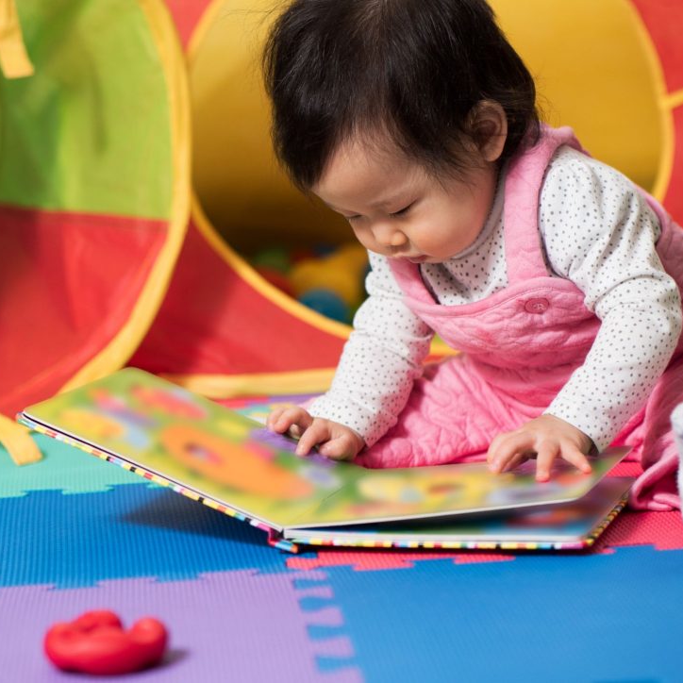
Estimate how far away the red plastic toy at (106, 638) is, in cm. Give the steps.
Edges: (43, 642), (168, 642)
Physical size ≈ 8.6 cm
Size in the image = 168 - 43 = 125 px
Focal length ≈ 1130 px
Distance = focal length * physical size / size in the image = 1130 * 8.6 / 125 = 77.7 cm
